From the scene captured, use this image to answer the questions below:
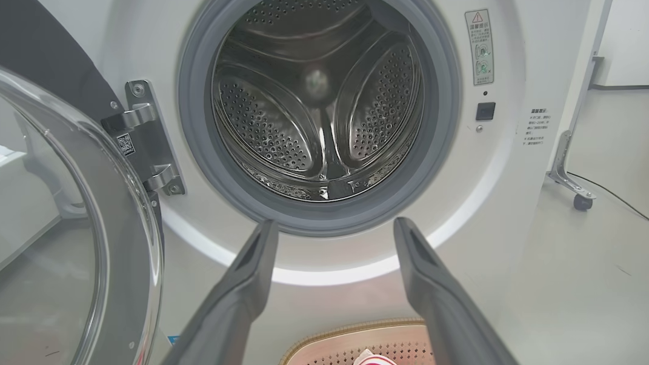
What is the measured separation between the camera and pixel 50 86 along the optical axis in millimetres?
216

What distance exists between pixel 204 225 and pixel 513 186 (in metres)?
0.406

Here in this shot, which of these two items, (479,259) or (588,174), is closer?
(479,259)

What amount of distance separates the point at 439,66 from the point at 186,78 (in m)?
0.269

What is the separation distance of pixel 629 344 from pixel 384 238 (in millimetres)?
560

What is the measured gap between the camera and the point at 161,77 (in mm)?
317

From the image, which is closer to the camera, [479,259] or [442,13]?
[442,13]

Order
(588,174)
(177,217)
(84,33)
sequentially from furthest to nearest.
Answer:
(588,174) → (177,217) → (84,33)

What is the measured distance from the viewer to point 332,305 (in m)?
0.436

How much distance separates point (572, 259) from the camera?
0.733m

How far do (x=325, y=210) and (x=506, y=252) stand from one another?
27.4 centimetres

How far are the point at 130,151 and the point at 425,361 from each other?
0.506 m

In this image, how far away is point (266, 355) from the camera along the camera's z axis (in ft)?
1.587

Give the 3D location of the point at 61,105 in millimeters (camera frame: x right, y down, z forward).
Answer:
(-149, -44, 167)

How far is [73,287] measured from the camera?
21.3 centimetres

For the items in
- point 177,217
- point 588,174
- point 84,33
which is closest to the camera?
point 84,33

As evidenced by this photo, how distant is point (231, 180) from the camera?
368mm

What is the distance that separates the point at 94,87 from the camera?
0.256 metres

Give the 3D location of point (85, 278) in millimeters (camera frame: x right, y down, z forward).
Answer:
(-185, 75, 224)

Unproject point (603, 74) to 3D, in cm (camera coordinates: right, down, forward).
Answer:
(240.6, -93.3, 242.6)

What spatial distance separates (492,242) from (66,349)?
476 mm

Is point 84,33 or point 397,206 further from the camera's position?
point 397,206

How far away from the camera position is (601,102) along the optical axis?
2.213 metres
